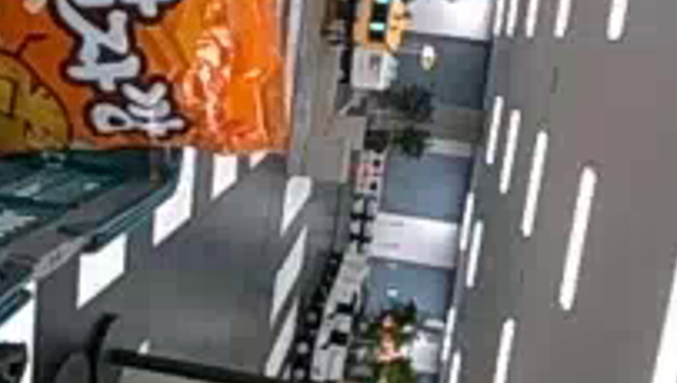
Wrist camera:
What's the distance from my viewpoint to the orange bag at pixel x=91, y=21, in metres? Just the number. 0.36
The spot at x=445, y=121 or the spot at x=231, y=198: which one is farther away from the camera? spot at x=445, y=121
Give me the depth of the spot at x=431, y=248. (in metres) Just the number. 13.25
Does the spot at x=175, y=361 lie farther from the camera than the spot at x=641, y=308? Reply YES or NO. NO
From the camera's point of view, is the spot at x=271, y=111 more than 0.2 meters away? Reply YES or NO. YES
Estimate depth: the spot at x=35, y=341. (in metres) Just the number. 2.26
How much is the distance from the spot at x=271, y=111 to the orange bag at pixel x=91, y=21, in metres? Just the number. 0.12
